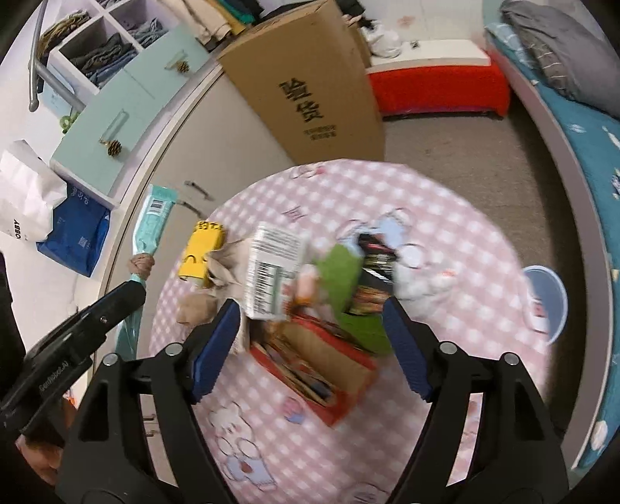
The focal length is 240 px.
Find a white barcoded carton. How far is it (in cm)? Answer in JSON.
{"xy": [271, 271], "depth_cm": 18.7}
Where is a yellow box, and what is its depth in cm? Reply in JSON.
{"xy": [201, 252], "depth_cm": 30.5}
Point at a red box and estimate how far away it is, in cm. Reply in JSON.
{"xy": [321, 368], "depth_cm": 18.4}
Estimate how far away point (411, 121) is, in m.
1.192
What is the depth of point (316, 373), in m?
0.177
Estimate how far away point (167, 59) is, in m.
0.578
